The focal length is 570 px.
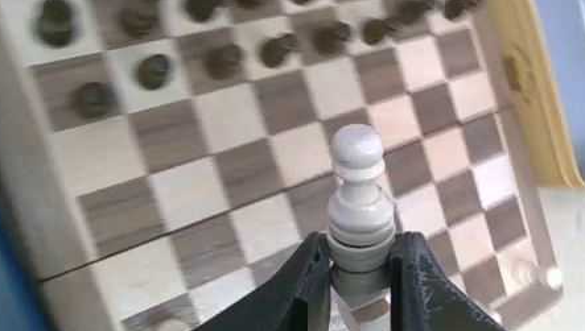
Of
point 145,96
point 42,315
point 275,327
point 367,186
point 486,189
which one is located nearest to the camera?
point 275,327

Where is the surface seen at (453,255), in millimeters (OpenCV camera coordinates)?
(100, 56, 343)

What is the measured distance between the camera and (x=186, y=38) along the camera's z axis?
28.7cm

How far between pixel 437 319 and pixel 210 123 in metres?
0.217

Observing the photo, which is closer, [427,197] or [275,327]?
[275,327]

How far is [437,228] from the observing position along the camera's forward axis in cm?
33.8

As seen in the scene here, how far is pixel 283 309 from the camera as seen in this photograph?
0.094 meters

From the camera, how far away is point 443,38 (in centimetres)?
34.4

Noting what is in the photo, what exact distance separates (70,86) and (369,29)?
15.4 cm

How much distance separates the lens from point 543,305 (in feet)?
1.216

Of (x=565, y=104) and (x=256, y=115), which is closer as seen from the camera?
(x=256, y=115)

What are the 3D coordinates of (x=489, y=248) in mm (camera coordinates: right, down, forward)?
(127, 54, 354)

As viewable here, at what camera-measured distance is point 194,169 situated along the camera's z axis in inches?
11.28

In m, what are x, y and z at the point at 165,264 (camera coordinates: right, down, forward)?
(-0.057, 0.046, 0.280)

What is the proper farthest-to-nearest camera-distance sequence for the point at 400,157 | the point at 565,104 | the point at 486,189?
the point at 565,104
the point at 486,189
the point at 400,157

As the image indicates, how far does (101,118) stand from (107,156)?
17mm

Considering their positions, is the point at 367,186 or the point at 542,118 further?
the point at 542,118

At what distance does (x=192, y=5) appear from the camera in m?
0.282

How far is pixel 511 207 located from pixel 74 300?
0.845ft

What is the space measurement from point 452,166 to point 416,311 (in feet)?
0.876

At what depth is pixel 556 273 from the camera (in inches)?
14.74

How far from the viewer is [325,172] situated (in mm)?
312

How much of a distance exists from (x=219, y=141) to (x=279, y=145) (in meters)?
0.031
